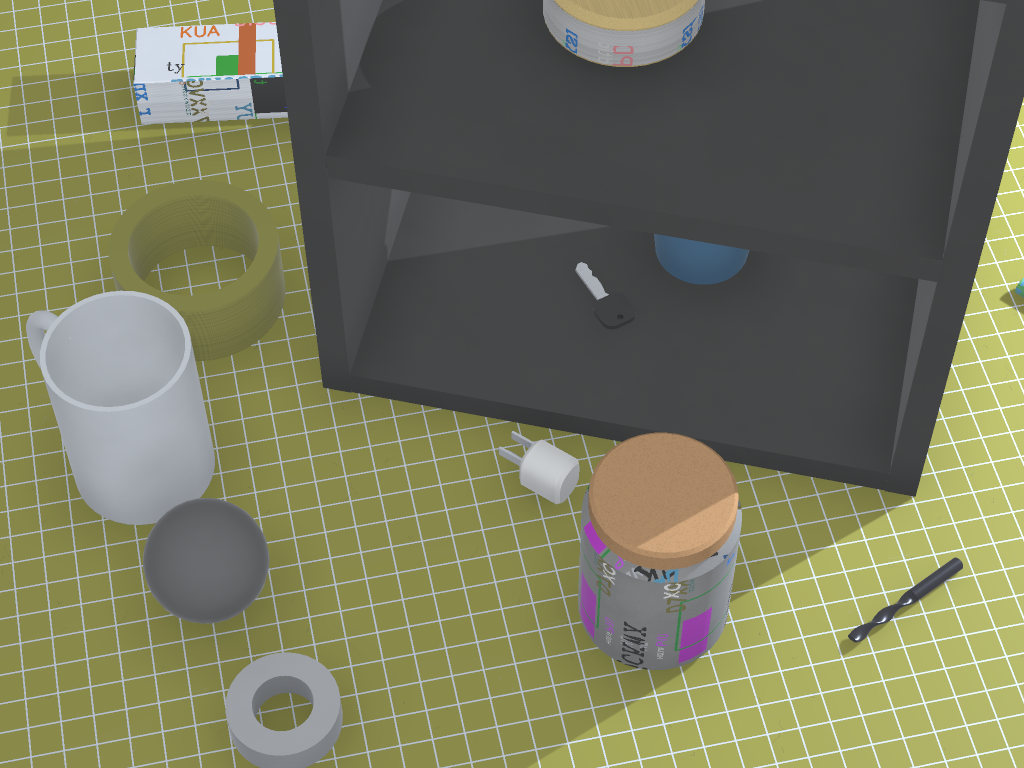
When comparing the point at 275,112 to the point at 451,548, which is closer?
the point at 451,548

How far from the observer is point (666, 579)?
3.529ft

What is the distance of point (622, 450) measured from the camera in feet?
3.60

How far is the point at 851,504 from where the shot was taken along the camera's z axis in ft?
3.99

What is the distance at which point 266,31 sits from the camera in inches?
54.30

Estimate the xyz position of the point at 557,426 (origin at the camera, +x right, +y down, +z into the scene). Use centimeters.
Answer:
(2.6, 2.4, 124.4)

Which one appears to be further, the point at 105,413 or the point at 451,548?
the point at 451,548

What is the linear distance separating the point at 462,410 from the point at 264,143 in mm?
244

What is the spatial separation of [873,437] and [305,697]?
0.35 m

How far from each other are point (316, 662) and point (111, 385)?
0.687 feet

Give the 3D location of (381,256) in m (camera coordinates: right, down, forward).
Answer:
(-0.077, -0.075, 1.278)

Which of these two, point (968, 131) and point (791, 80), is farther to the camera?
point (791, 80)

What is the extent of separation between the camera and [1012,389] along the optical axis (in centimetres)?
126.2

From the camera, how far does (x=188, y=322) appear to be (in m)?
1.25

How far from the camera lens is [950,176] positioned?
1.09 m

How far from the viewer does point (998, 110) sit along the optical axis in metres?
0.96

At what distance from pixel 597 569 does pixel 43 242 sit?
44.1cm

